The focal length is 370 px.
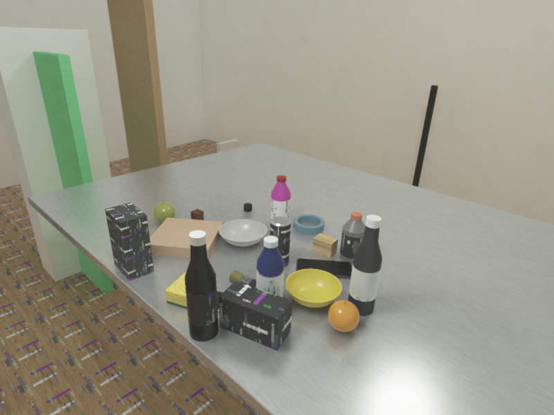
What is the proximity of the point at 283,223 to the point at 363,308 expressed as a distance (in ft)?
0.923

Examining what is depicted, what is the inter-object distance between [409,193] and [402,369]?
94.6 cm

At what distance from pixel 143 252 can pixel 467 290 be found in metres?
0.813

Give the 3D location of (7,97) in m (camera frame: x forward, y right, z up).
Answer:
(1.686, -1.211, 0.494)

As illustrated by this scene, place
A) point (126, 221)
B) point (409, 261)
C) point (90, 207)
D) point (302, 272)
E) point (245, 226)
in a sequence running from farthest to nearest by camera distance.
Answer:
point (90, 207)
point (245, 226)
point (409, 261)
point (302, 272)
point (126, 221)

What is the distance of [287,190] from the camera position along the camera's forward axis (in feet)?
3.791

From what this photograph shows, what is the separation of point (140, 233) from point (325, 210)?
67.2 centimetres

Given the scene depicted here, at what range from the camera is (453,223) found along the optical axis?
50.63 inches

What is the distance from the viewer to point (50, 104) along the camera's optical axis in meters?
1.741

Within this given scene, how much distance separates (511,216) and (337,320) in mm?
951

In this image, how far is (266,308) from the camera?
73.1cm

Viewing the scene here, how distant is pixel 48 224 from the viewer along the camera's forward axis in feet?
6.495

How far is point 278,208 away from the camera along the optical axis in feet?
3.821

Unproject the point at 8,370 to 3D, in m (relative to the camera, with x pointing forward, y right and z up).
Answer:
(1.549, -1.110, -0.675)

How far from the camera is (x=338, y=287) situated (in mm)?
885

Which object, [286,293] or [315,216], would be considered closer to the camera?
[286,293]

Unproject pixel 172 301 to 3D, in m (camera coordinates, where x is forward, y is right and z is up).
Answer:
(0.851, -0.237, -0.215)

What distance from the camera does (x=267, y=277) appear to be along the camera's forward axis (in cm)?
78.7

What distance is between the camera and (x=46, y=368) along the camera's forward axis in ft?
5.131

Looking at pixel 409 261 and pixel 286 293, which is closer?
pixel 286 293

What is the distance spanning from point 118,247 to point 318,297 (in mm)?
503

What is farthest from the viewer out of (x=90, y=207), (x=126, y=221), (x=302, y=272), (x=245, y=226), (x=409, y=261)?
(x=90, y=207)

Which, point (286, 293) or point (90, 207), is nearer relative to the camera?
point (286, 293)
